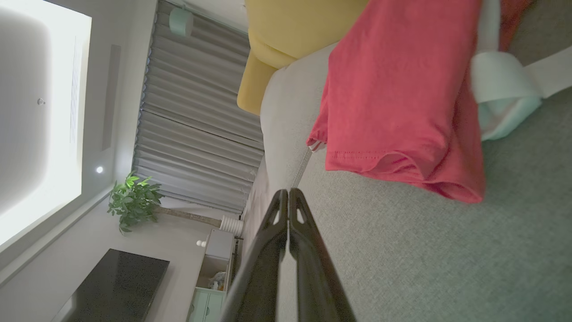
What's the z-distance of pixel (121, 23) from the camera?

about 2.74m

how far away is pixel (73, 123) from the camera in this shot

about 2.58m

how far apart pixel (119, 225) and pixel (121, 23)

about 2.69m

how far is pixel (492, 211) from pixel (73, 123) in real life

about 3.71m

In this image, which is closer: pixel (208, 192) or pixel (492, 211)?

pixel (492, 211)

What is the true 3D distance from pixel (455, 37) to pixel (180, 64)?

about 3.87m

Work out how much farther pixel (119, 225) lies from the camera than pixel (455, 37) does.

about 2.92m

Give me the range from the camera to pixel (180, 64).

about 3.22m

